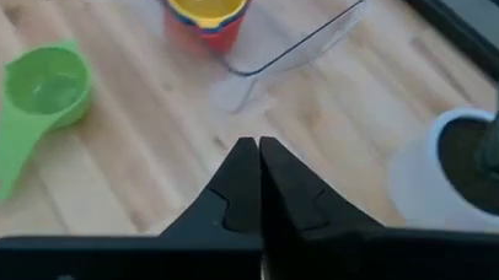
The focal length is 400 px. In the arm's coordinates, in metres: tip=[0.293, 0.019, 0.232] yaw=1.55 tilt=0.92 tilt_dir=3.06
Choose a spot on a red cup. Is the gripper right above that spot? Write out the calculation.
Red cup: at (216, 39)
Spot straight below the gripper: (204, 274)
Gap right in the picture ≈ 0.005 m
Gap up in the picture ≈ 0.199 m
Picture right, in the arm's axes = (cos(yaw), sin(yaw)) = (cos(1.55), sin(1.55)) = (0.021, 1.000)
Picture up, in the arm's axes = (-sin(yaw), cos(yaw)) = (-1.000, 0.021)
Move = gap right * picture right + gap up * picture up = 0.005 * (0.021, 1.000) + 0.199 * (-1.000, 0.021) = (-0.199, 0.009) m
New position = tip + move = (0.293, 0.019) + (-0.199, 0.009) = (0.094, 0.028) m
Length of the move = sqrt((-0.199)^2 + 0.009^2) = 0.199 m
Lined up (within 0.02 m)? 0.199 >= 0.02, so no
